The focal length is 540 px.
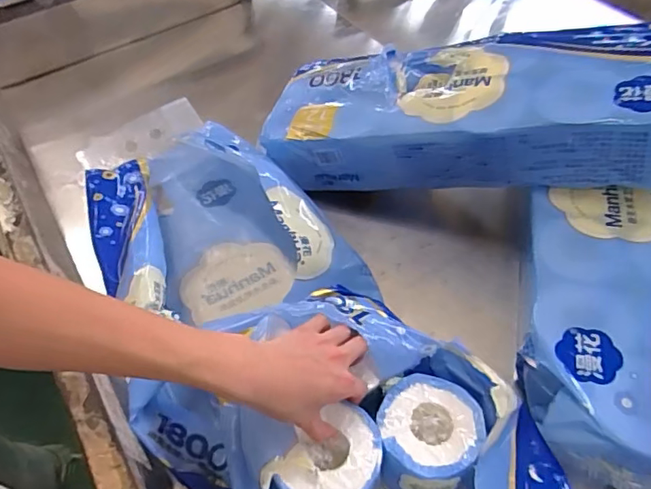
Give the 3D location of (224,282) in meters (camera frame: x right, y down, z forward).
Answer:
(-0.144, 0.055, 0.777)

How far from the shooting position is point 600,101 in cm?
61.0

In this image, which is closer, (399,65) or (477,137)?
(477,137)

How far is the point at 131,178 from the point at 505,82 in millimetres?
552

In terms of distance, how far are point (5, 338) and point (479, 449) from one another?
0.41 m

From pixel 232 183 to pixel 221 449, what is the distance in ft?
1.46

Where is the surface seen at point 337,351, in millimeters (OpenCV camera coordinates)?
(12, 99, 492)

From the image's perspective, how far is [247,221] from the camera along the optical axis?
2.820 ft

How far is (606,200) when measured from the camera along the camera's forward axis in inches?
25.98

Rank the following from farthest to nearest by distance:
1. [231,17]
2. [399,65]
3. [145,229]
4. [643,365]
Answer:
[231,17]
[399,65]
[145,229]
[643,365]

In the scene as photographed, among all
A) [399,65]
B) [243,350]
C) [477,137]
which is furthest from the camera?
[399,65]

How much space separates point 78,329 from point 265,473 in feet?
0.69

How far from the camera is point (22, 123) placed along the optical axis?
1.18m

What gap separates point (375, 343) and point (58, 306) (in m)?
0.29

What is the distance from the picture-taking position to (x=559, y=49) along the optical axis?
698mm

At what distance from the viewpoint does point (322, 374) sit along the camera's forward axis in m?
0.47

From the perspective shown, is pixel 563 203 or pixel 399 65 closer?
pixel 563 203

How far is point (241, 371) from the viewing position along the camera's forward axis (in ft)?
1.42

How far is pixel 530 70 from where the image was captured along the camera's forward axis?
680mm

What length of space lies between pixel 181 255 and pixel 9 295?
0.46 m

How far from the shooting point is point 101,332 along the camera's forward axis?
1.291 ft

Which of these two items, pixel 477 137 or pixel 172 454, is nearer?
pixel 172 454

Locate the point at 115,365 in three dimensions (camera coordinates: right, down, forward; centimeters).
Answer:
(-15.5, 8.9, 40.4)
